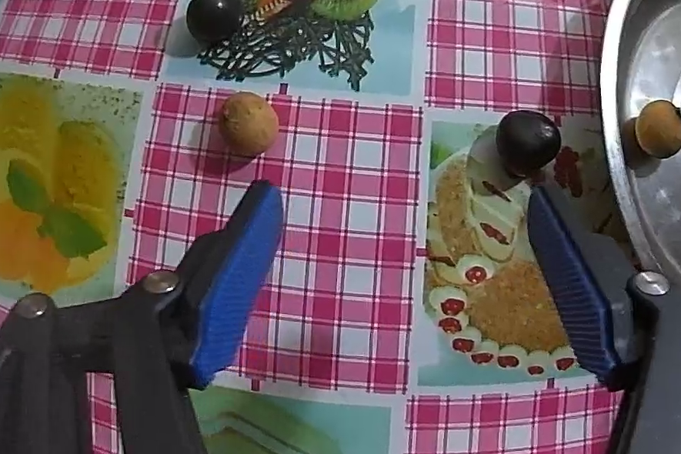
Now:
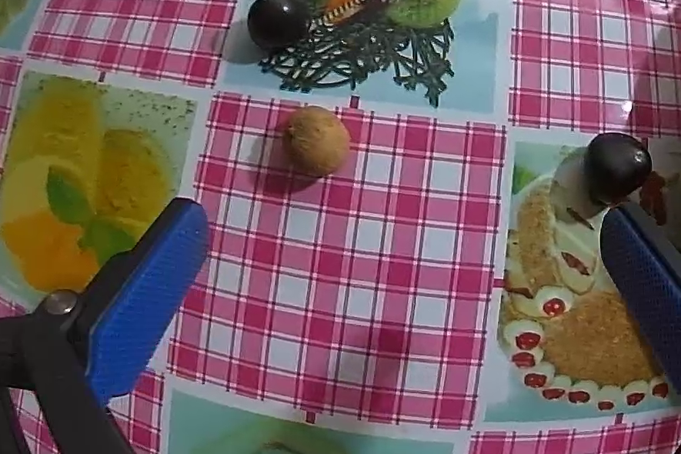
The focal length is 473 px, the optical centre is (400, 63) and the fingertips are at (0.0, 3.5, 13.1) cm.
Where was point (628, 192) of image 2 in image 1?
[541, 165]
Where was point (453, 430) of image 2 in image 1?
[389, 394]
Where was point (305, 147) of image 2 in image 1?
[237, 128]
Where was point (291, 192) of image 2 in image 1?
[228, 173]
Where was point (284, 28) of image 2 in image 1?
[219, 23]
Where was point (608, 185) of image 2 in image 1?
[519, 158]
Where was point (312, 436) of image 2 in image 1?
[259, 404]
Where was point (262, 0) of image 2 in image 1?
out of view
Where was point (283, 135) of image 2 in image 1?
[219, 120]
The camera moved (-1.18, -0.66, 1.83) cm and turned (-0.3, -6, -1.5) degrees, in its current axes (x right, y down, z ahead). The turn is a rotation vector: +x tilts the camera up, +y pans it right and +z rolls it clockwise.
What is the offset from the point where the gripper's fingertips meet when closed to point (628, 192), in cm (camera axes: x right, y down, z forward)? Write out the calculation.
Match in image 1: (541, 165)
Lens distortion: too large to triangulate
Depth ~ 16.1 cm
Right of the camera ~ 8.7 cm
Down from the camera ~ 4.9 cm
Offset = (right, down, depth) - fingertips = (8.7, 4.9, 16.1) - (0.0, 3.5, 13.1) = (8.7, 1.4, 3.0) cm
Between the fingers? no
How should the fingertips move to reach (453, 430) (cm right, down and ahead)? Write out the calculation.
Match in image 1: (389, 394)
Lens distortion: too large to triangulate
Depth ~ 14.0 cm
Right of the camera ~ 2.0 cm
Down from the camera ~ 14.0 cm
Offset = (right, down, depth) - fingertips = (2.0, 14.0, 14.0) - (0.0, 3.5, 13.1) = (2.0, 10.5, 0.9) cm
Between the fingers? no
